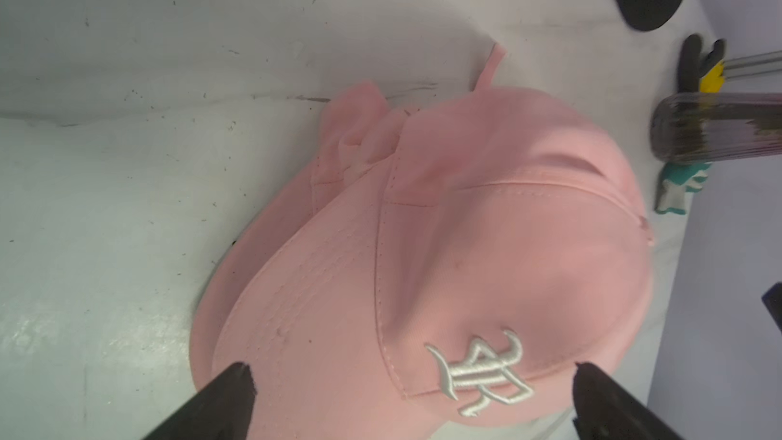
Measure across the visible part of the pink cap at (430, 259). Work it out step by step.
Actual span ≈ 26.4 cm
Edges: (191, 359), (633, 175)
Span in pixels = √((633 − 191)² + (359 − 175)²) = 479 px
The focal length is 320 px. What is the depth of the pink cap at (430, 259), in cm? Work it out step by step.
Depth = focal length × actual span ÷ span in pixels = 320 × 26.4 ÷ 479 = 17.6 cm
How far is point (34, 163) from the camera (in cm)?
14.8
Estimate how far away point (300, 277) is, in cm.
16.5
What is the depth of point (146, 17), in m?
0.165
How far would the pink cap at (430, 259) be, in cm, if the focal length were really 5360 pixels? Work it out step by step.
Depth = focal length × actual span ÷ span in pixels = 5360 × 26.4 ÷ 479 = 295.4 cm
